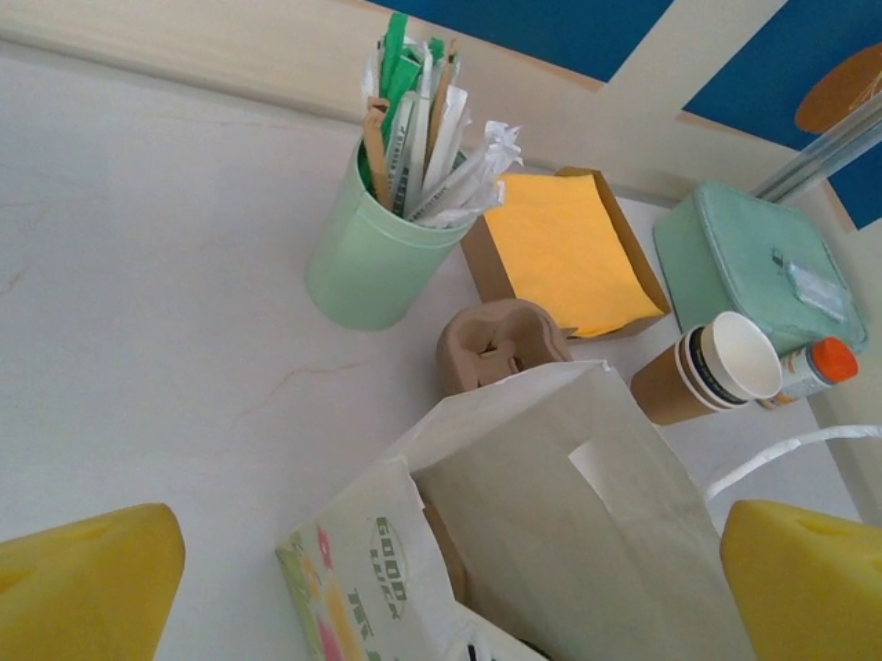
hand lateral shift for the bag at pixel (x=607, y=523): 7.8 cm right
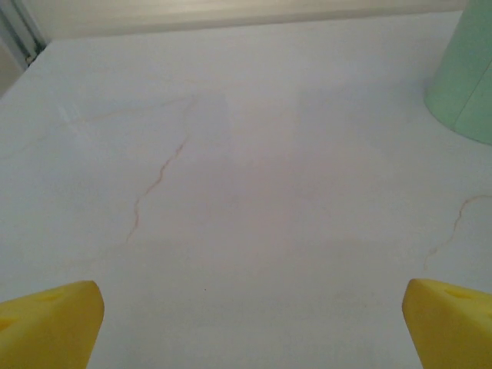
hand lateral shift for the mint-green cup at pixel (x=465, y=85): 15.8 cm right
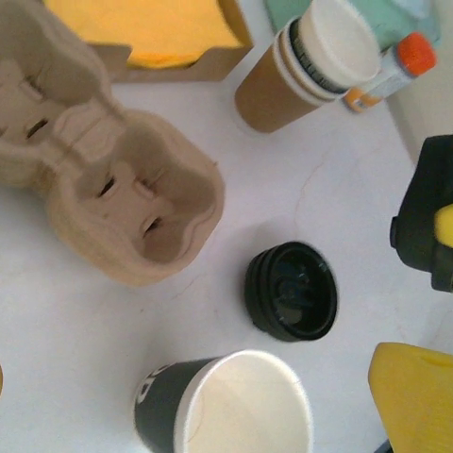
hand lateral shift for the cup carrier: 7.2 cm left
